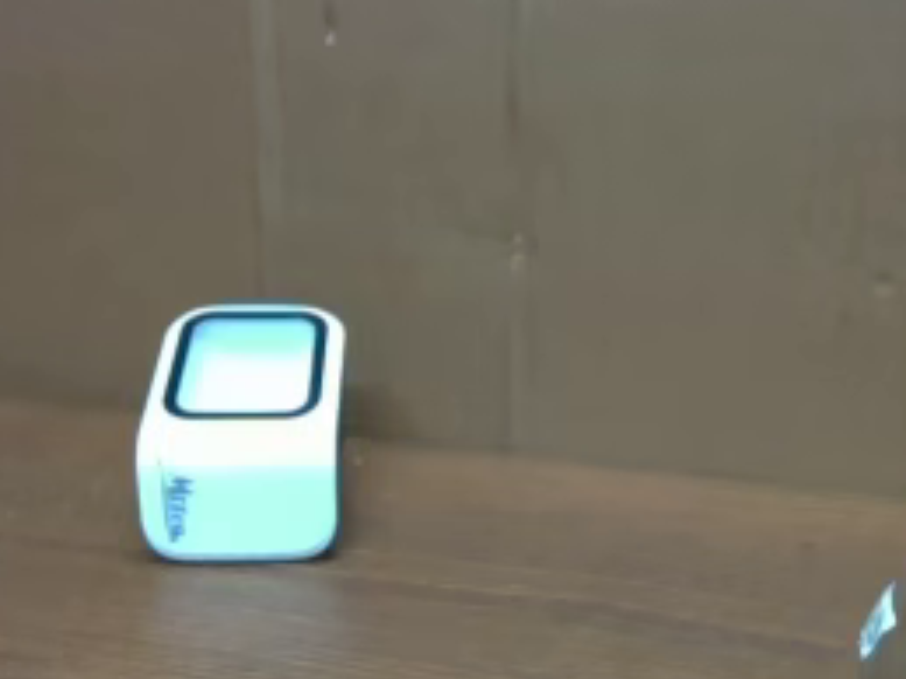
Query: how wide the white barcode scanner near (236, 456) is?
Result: About 8.9 cm, judging by the image.
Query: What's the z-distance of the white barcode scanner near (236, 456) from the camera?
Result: 50.5 cm.
